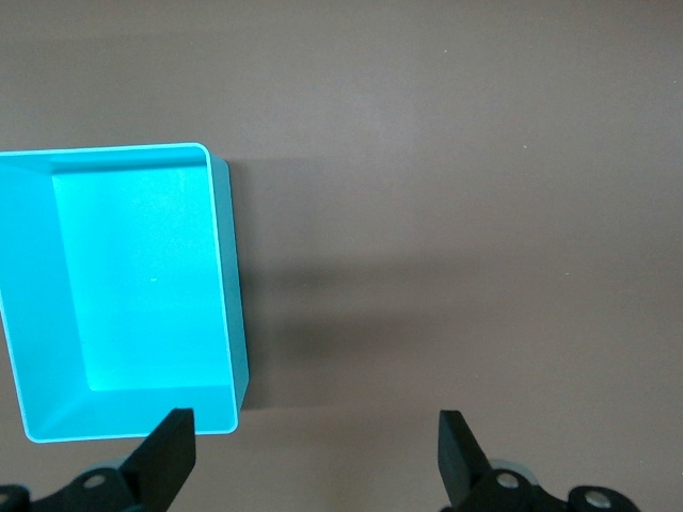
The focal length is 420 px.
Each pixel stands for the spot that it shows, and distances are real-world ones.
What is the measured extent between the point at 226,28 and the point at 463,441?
1.679 ft

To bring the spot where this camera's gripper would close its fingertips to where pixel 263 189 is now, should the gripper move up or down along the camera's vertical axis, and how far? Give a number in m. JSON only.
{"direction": "up", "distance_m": 0.151}

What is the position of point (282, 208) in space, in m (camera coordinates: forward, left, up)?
(0.520, 0.078, 0.065)

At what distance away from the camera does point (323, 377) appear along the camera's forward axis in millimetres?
564

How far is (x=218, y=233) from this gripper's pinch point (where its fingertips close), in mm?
305

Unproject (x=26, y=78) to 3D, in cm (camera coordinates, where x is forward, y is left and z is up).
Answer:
(48.7, 37.8, 21.6)

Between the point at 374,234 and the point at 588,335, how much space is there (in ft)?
1.06

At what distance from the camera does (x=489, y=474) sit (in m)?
0.11

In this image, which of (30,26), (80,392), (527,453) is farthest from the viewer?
(527,453)

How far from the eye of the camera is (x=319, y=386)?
567 mm

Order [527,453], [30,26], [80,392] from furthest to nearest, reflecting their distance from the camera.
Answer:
[527,453], [80,392], [30,26]

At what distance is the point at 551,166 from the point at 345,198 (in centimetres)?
26.0

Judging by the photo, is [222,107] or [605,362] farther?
[605,362]

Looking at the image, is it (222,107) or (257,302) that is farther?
(257,302)

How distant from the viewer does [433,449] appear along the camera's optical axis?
58.8 cm

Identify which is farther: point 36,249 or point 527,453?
point 527,453

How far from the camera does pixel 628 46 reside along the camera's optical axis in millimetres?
487

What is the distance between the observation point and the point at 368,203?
52.0cm

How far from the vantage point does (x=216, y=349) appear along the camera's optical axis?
21.84 inches

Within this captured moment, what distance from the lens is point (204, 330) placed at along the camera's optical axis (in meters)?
0.55

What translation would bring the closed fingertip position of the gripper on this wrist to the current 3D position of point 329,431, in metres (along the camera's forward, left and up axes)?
(0.416, 0.012, -0.178)

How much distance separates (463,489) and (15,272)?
20.33 inches

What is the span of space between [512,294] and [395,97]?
29.4cm

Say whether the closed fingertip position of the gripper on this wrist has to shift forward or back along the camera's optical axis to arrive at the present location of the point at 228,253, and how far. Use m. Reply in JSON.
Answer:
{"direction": "forward", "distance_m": 0.314}

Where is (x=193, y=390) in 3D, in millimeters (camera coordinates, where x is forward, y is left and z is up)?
(555, 204, -176)

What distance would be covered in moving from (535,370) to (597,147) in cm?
30.2

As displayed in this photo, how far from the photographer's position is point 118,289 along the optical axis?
1.759ft
